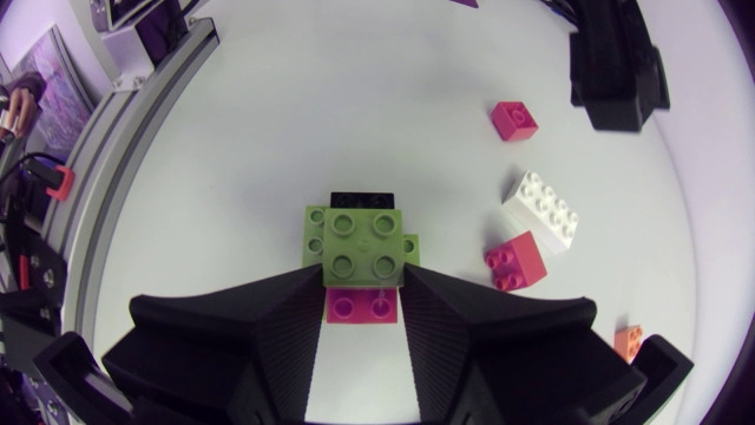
Operator: will need to grip the square lime brick at pixel (362, 236), how wide is it
A: 0.030 metres
B: 0.020 metres
Robot: A
